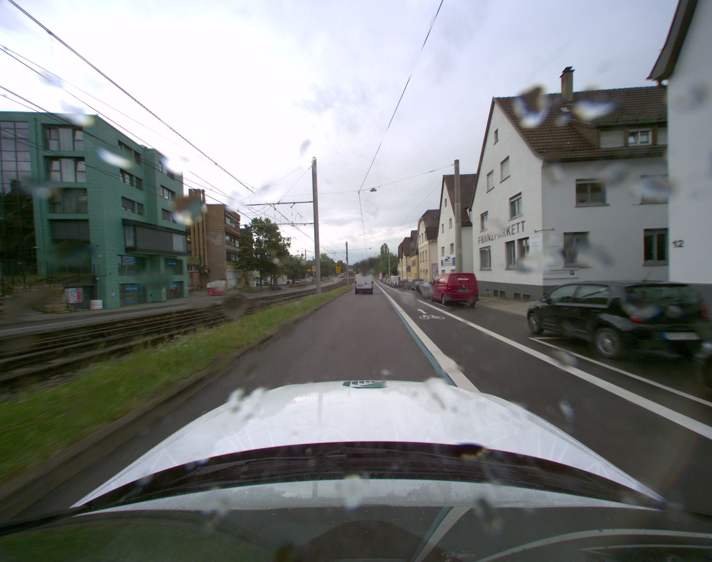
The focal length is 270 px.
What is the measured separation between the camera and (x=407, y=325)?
29.5ft

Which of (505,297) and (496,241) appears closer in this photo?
(505,297)

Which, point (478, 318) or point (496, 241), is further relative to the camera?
point (496, 241)

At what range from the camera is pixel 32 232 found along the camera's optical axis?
28.8 meters

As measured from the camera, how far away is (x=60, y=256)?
29.4 meters

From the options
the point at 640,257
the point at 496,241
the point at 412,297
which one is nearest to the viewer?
the point at 640,257

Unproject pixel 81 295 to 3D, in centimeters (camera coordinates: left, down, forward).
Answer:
(2024, 119, 1931)

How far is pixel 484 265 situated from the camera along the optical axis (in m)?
23.0

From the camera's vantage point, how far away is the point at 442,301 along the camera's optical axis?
52.4 feet

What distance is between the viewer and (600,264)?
1396 cm

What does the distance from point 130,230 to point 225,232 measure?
21.7 meters

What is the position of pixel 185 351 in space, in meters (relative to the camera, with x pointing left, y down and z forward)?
(3.20, 1.30, 4.86)

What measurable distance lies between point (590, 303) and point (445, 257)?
28.7m

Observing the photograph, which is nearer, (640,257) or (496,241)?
(640,257)

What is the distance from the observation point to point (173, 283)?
35324 mm

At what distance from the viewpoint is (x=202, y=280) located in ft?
158

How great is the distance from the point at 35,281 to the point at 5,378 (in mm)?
23616

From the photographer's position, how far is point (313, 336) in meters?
7.38

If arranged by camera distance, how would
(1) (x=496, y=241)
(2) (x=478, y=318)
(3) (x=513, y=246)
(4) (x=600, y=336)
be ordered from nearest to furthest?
(4) (x=600, y=336) → (2) (x=478, y=318) → (3) (x=513, y=246) → (1) (x=496, y=241)

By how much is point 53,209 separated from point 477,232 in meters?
39.2

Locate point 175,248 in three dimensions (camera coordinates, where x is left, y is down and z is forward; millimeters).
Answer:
(23768, -3875, 34127)

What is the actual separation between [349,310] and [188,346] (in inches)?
352

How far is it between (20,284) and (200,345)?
2479 cm
